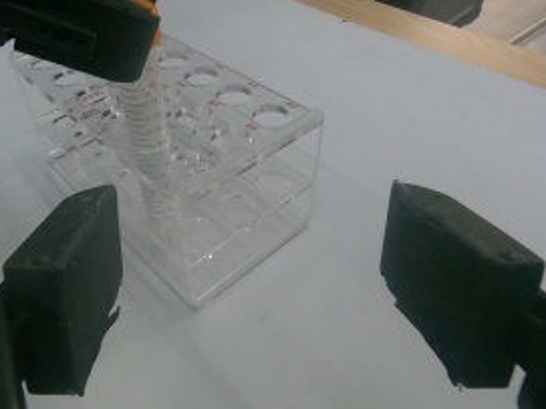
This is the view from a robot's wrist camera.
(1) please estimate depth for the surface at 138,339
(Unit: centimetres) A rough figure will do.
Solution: The surface at 138,339 sits 19 centimetres from the camera.
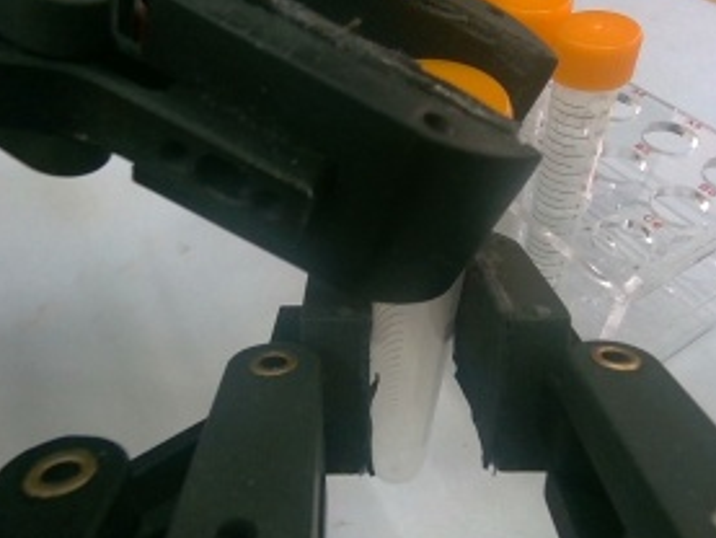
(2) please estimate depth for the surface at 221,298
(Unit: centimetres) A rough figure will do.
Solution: The surface at 221,298 sits 24 centimetres from the camera.
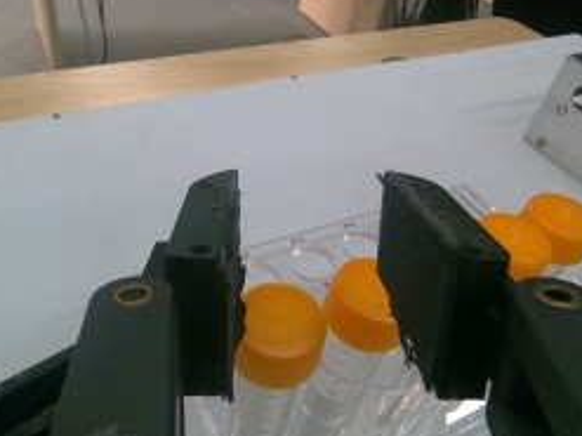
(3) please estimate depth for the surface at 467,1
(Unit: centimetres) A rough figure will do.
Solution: The surface at 467,1 sits 151 centimetres from the camera.
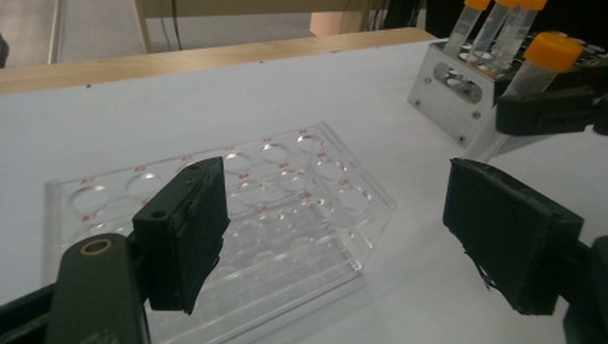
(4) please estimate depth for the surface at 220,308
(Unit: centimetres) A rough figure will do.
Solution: The surface at 220,308 sits 17 centimetres from the camera.
